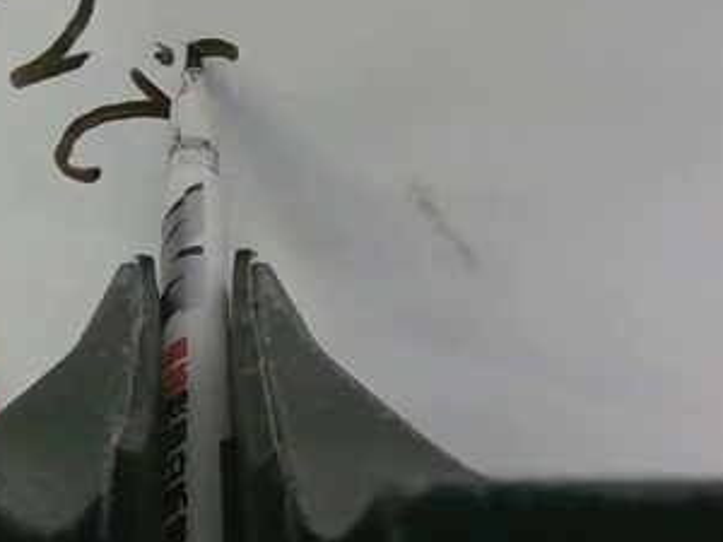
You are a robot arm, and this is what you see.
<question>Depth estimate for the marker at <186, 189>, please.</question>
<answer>Close to 156 mm.</answer>
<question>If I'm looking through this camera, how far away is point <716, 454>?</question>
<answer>Around 201 mm.</answer>
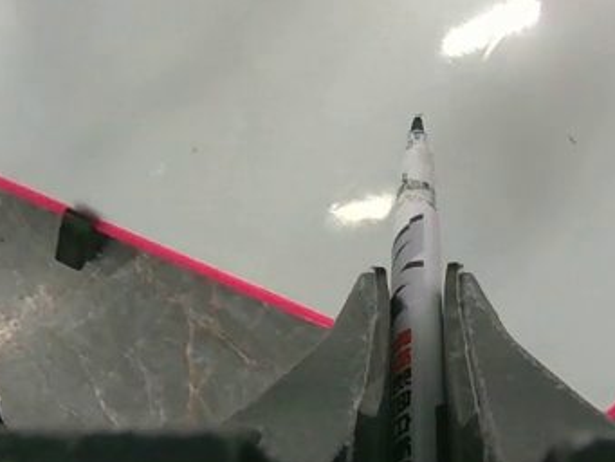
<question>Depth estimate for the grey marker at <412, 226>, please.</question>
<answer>Close to 155 mm.</answer>
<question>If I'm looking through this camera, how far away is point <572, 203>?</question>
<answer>Around 279 mm.</answer>
